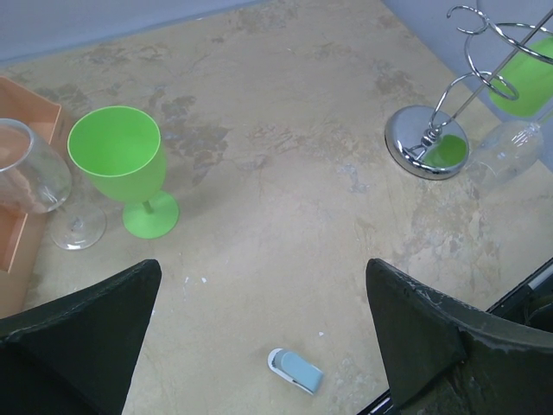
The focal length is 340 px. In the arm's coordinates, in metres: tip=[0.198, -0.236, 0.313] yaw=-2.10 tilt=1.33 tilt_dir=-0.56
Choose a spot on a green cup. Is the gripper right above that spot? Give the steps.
Green cup: pixel (114, 143)
Spot straight below the gripper: (242, 346)
Error right in the picture ≈ -0.151 m
Error up in the picture ≈ 0.186 m
Picture right, in the arm's axes = (cos(yaw), sin(yaw)) = (cos(-2.10), sin(-2.10)) = (-0.505, -0.863)
Picture up, in the arm's axes = (-sin(yaw), cos(yaw)) = (0.863, -0.505)
Move = error right · picture right + error up · picture up = -0.151 · (-0.505, -0.863) + 0.186 · (0.863, -0.505) = (0.237, 0.036) m
New position = tip + move = (0.198, -0.236) + (0.237, 0.036) = (0.435, -0.200) m
Distance to move = √(0.237² + 0.036²) = 0.240 m
Lined up (within 0.02 m)? 0.240 ≥ 0.02, so no
